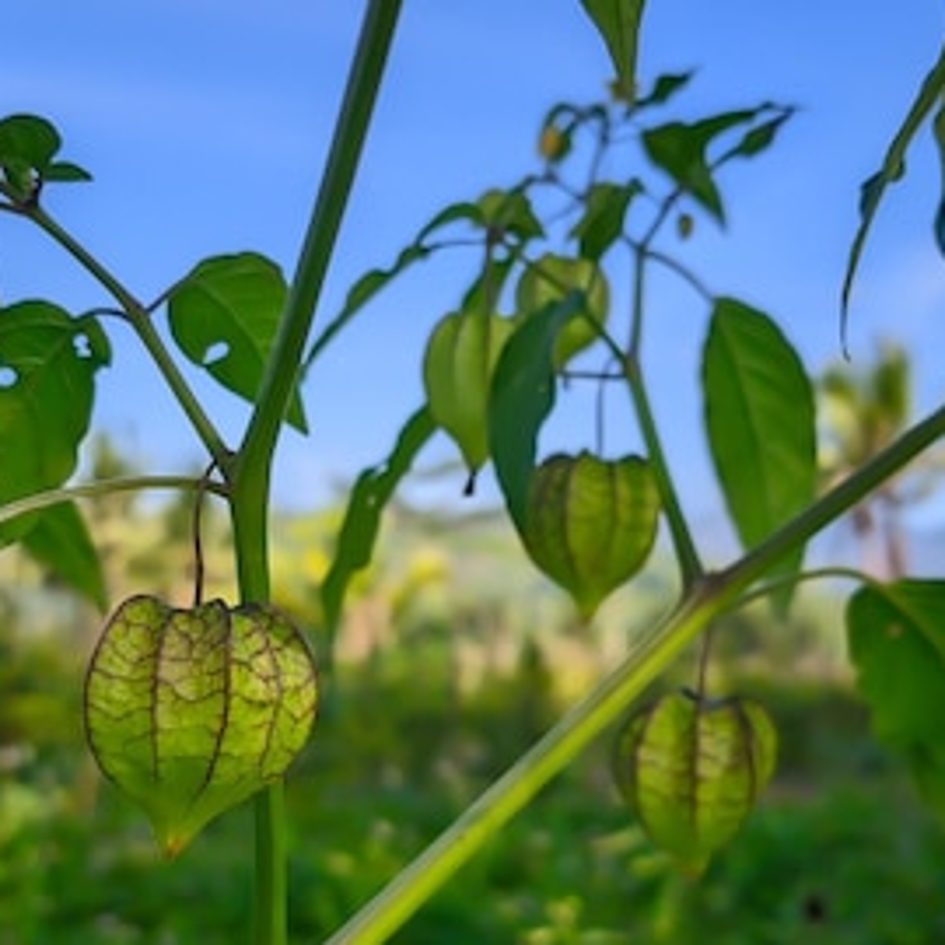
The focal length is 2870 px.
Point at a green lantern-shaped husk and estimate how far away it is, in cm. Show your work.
Pixel: (197, 708)
Edge pixels: (131, 796), (267, 607)
Size in the image = √((267 - 131)² + (796 - 607)²) = 233 px
Actual size ≈ 2.7 cm
Depth = focal length · actual size / size in the image = 2870 · 2.7 / 233 = 33.3 cm
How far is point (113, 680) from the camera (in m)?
0.337
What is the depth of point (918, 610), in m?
0.419
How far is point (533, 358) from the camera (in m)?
0.368
